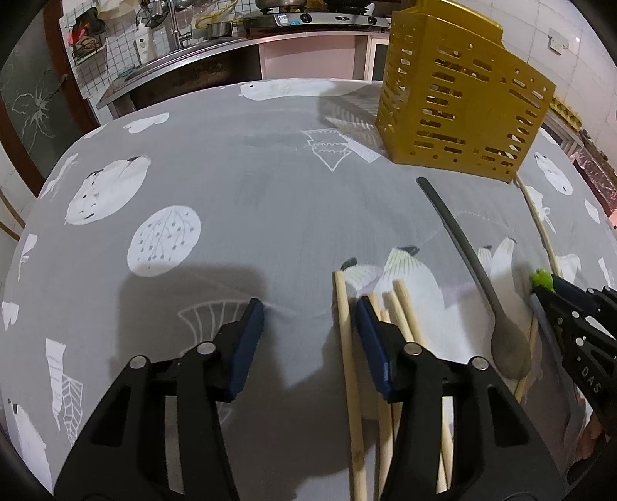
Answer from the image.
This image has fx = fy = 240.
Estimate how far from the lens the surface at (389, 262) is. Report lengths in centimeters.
13.5
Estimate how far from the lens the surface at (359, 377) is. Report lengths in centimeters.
10.1
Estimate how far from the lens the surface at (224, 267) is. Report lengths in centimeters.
13.3
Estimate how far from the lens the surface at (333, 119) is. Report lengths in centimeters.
21.6
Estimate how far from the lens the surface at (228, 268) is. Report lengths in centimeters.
13.2
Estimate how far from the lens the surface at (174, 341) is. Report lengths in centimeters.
10.8
